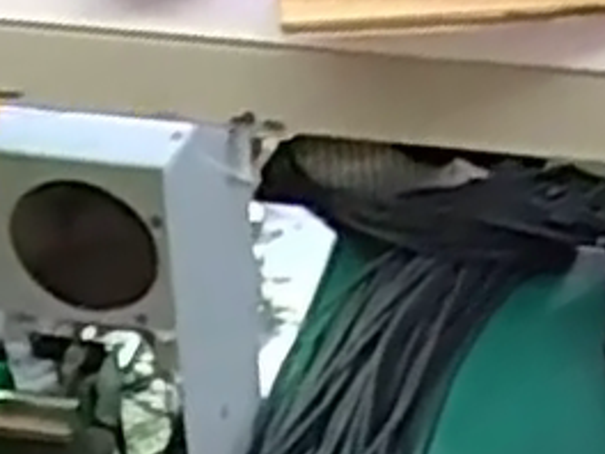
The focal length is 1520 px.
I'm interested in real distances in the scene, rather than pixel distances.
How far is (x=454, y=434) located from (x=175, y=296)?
0.276 meters

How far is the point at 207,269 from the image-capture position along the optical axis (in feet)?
2.907

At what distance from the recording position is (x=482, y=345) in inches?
42.64

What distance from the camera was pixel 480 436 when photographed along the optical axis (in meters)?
1.015

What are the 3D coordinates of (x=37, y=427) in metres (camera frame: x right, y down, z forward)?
(-0.161, 0.123, 0.927)

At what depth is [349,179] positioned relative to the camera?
4.220 ft

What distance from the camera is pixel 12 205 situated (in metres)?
0.824

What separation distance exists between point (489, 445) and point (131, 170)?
1.159 ft

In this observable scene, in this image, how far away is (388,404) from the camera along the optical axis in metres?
1.005

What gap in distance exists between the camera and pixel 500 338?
109.4 cm

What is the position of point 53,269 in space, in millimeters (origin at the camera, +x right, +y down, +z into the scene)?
(-134, 23, 829)

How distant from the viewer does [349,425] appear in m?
0.981

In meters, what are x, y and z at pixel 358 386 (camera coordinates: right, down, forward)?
(0.037, 0.106, 1.006)

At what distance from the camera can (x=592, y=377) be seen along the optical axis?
107.1 centimetres
